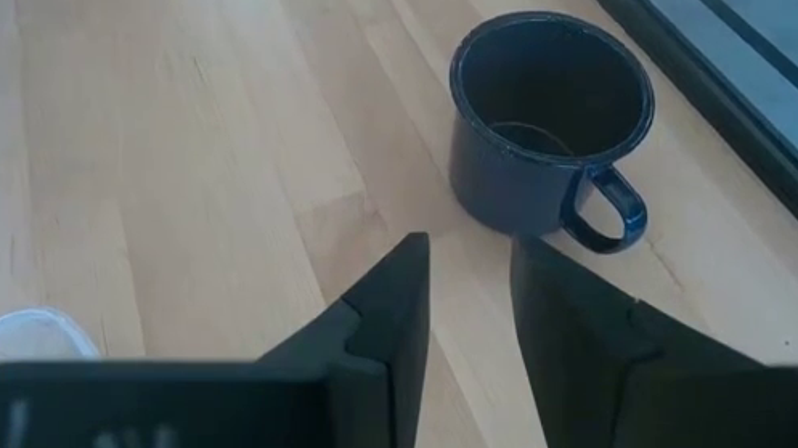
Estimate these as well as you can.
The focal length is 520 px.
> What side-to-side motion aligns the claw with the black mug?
Right: 2.7 inches.
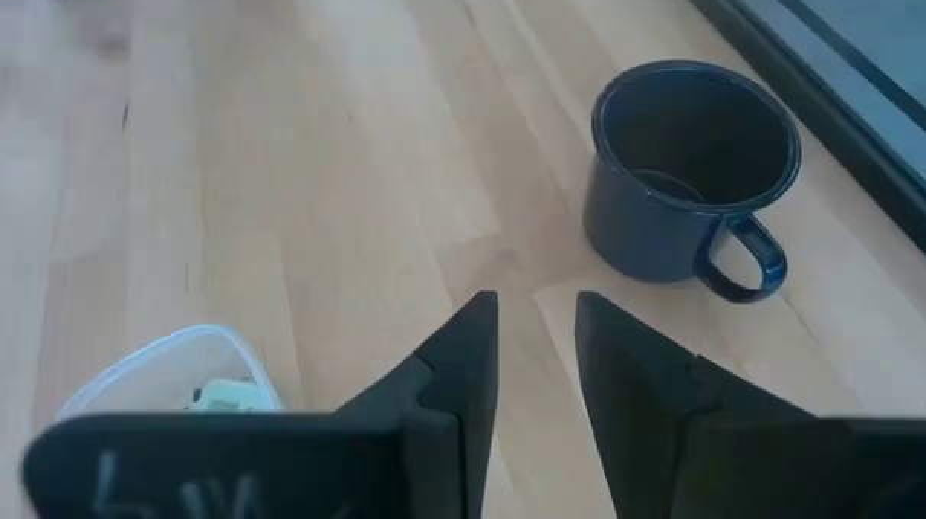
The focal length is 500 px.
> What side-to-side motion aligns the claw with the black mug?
Right: 4.7 inches.
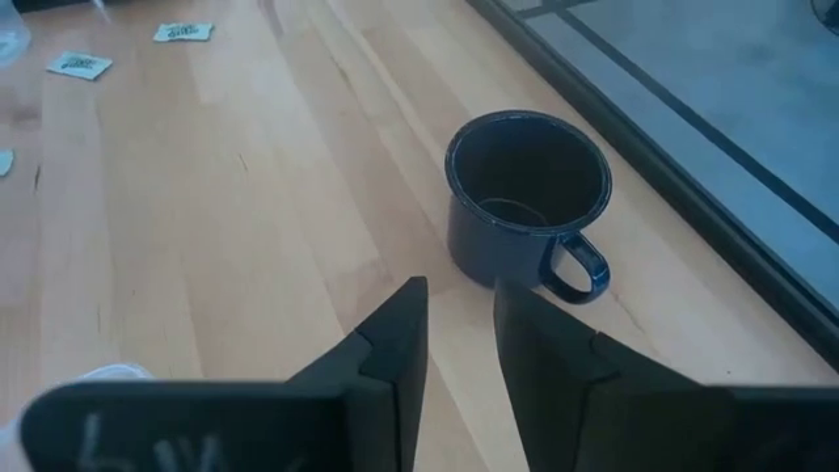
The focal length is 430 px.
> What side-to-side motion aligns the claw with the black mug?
Right: 2.8 inches.
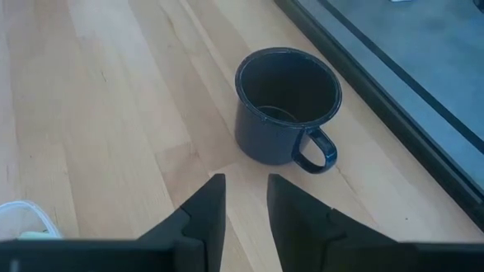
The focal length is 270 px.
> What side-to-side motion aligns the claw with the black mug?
Right: 2.7 inches.
